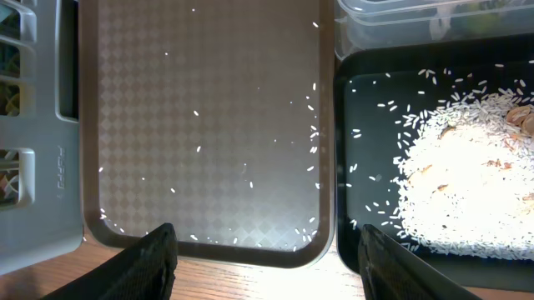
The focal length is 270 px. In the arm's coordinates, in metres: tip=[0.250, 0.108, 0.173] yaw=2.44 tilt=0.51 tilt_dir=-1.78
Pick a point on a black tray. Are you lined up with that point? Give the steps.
Black tray: pixel (470, 57)
Going straight down, the gripper lands at: (311, 187)
Error right in the image ≈ 0.132 m
Error up in the image ≈ 0.116 m
Image right, in the arm's axes = (cos(yaw), sin(yaw)) = (cos(2.44), sin(2.44)) = (-0.764, 0.645)
Image up, in the arm's axes = (-sin(yaw), cos(yaw)) = (-0.645, -0.764)
Move = error right × image right + error up × image up = 0.132 × (-0.764, 0.645) + 0.116 × (-0.645, -0.764) = (-0.176, -0.003) m
New position = tip + move = (0.250, 0.108) + (-0.176, -0.003) = (0.074, 0.105) m
Distance to move = √((-0.176)² + (-0.003)²) = 0.176 m
Lined up (within 0.02 m)? 0.176 ≥ 0.02, so no
